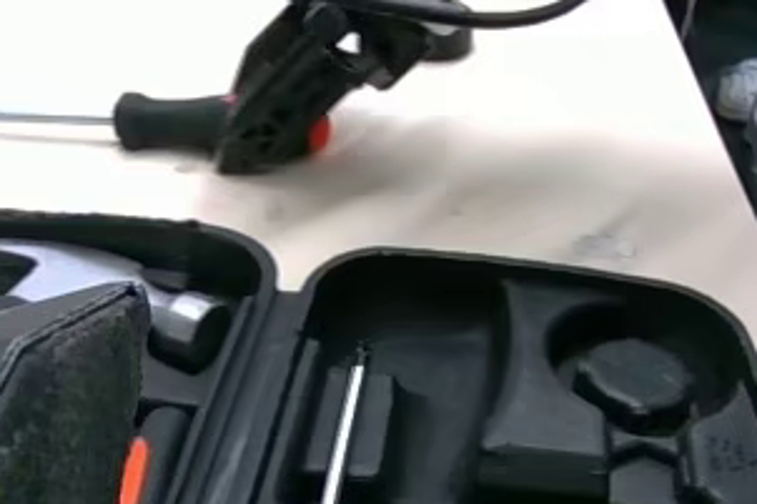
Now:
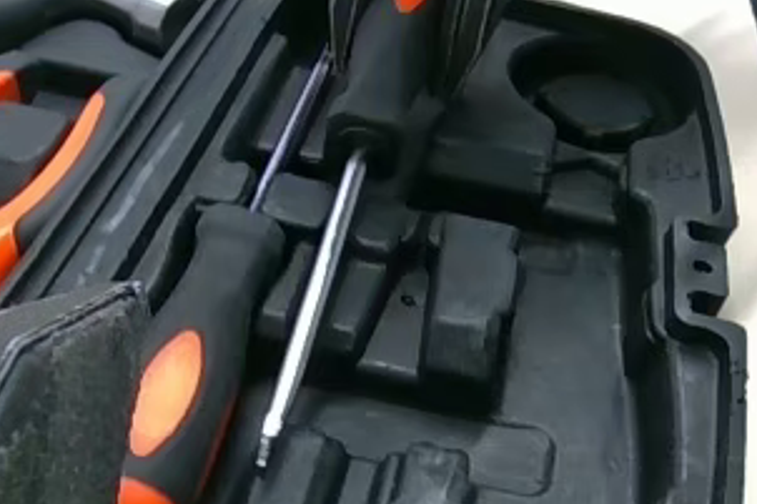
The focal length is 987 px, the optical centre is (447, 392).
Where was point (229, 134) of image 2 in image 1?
[279, 472]
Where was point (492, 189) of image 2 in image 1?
[554, 498]
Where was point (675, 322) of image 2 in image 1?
out of view
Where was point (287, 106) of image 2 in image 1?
[328, 424]
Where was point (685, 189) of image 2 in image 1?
[751, 481]
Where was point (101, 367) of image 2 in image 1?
on the gripper
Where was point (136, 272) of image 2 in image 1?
out of view
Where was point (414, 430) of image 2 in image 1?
out of view
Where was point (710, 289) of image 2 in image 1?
out of view
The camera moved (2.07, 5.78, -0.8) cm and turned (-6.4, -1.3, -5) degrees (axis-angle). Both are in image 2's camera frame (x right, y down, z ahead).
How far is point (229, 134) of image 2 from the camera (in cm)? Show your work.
In image 1: (279, 472)
Lens distortion: small
Corrected for the turn = (279, 472) rotated by (6.4, 1.3, 5) degrees = (301, 348)
Shift in y = 348 − 134 = 214 px
Pixels from centre = 348 − 392 = -44 px
Depth = (focal length × move down − pixels from centre × move ahead) ÷ shift = (987 × 5.78 − (-44) × (-0.8)) ÷ 214 = (5704.86 − 35.2) ÷ 214 = 5669.66 ÷ 214 = 26.5 cm
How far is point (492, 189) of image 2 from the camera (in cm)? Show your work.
In image 1: (554, 498)
Lens distortion: small
Corrected for the turn = (554, 498) rotated by (6.4, 1.3, 5) degrees = (571, 397)
Shift in y = 397 − 189 = 208 px
Pixels from centre = 397 − 392 = 5 px
Depth = (focal length × move down − pixels from centre × move ahead) ÷ shift = (987 × 5.78 − 5 × (-0.8)) ÷ 208 = (5704.86 − (-4)) ÷ 208 = 5708.86 ÷ 208 = 27.4 cm
